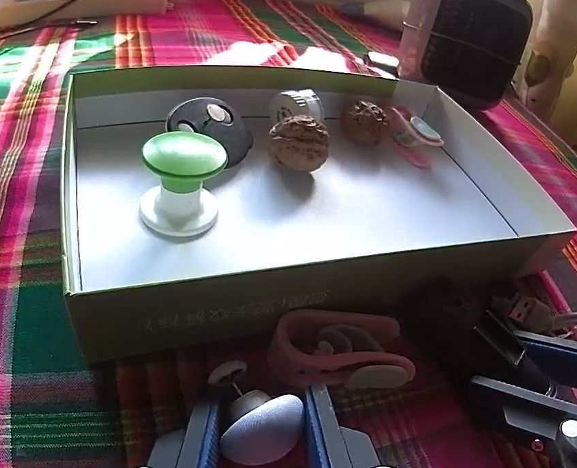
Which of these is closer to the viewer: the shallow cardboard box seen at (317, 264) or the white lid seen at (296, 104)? The shallow cardboard box.
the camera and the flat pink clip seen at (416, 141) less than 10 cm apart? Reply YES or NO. NO.
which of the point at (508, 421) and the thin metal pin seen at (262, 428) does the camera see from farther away The point at (508, 421).
